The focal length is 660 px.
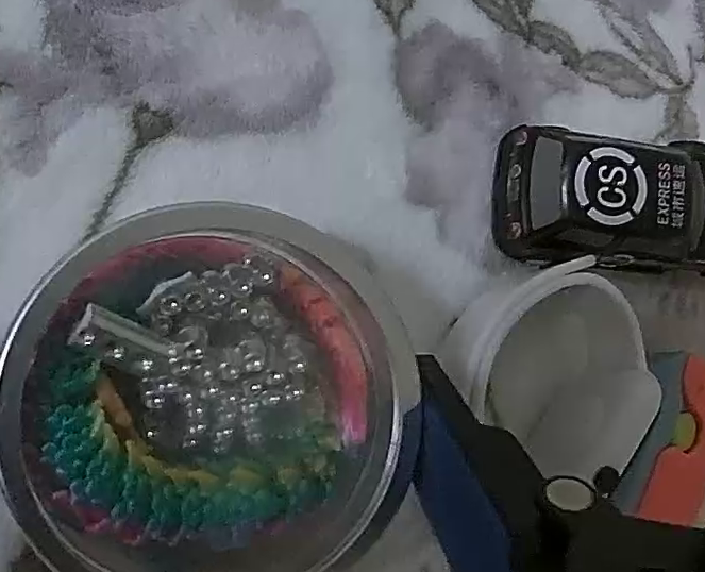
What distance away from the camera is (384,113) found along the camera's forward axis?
15.1 centimetres

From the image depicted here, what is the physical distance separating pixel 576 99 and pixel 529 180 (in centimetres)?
4.9

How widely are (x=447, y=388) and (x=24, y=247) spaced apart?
8.3 cm

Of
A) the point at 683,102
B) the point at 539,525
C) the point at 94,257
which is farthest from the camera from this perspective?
the point at 683,102

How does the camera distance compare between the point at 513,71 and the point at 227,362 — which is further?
the point at 513,71

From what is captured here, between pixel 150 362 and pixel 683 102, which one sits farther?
pixel 683 102

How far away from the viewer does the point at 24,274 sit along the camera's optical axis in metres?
0.114

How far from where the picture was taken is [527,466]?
8.9 centimetres

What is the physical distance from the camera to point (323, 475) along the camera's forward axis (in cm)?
10.2

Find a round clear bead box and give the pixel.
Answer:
[202, 427]

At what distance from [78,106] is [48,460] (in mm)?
73

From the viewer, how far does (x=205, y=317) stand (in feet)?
0.334

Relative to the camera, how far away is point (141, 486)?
9.2 cm

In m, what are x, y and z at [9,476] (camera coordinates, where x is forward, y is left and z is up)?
(0.089, 0.051, -0.031)

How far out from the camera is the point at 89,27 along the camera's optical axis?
0.124 m

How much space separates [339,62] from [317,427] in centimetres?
8.7

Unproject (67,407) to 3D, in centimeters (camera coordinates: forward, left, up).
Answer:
(9.2, 4.2, -2.0)

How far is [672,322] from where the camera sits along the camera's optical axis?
0.606 ft
